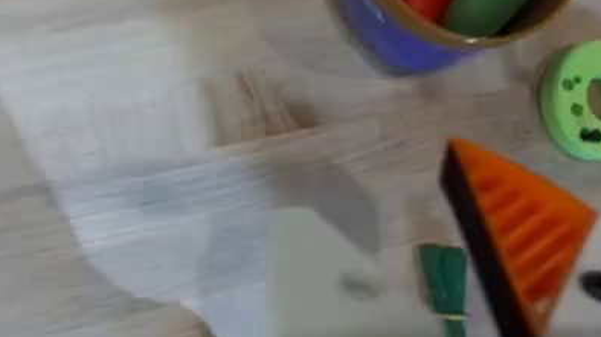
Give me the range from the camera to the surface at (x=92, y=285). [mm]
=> 336 mm
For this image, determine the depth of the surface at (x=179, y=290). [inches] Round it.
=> 14 in
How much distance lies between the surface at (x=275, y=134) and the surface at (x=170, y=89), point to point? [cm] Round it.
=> 8 cm
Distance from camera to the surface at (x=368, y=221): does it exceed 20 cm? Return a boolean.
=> True
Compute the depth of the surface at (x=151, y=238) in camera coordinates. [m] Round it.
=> 0.35 m
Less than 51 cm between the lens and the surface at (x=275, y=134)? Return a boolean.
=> True
